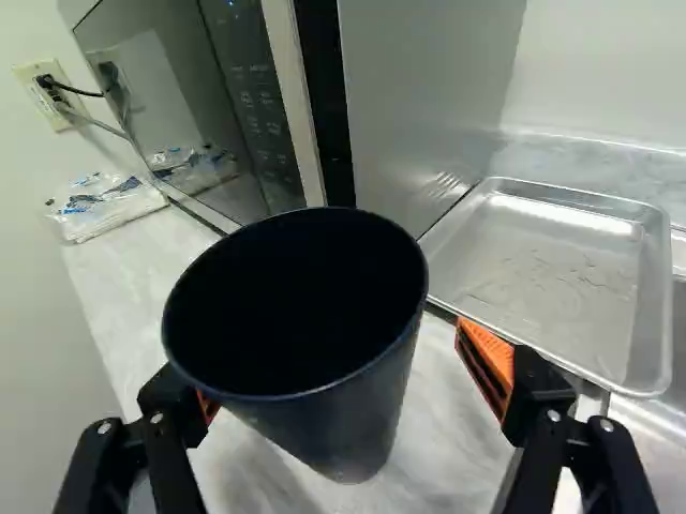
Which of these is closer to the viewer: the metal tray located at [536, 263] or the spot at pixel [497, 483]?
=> The spot at pixel [497, 483]
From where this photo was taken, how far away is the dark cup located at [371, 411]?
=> 8.1 cm
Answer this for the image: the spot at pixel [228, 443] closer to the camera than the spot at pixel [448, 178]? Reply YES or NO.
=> YES
